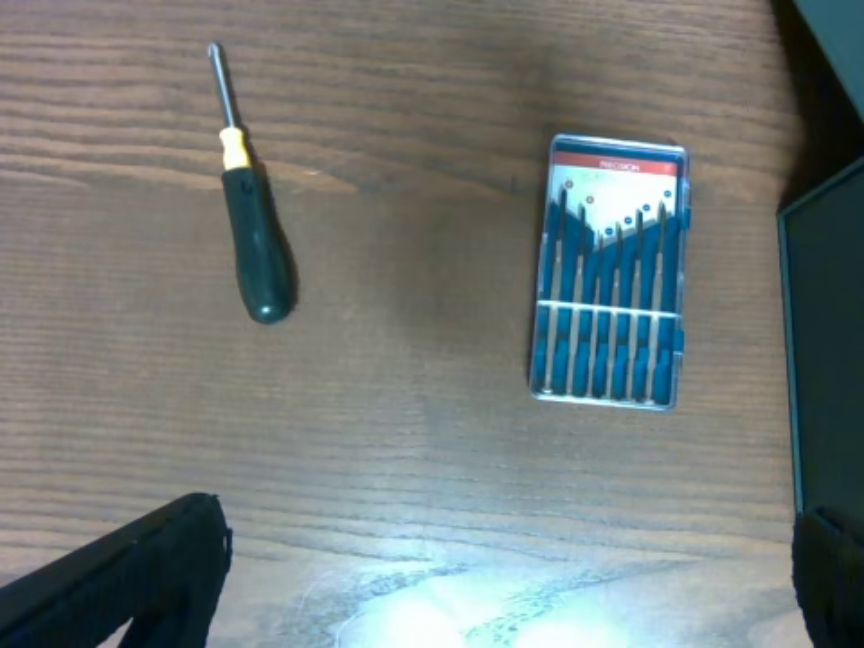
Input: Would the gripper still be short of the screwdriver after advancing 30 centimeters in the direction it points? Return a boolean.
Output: false
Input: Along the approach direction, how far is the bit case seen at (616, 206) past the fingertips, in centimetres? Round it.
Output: 22 centimeters
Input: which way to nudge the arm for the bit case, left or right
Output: right
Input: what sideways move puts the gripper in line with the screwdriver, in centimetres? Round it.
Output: 12 centimeters to the left
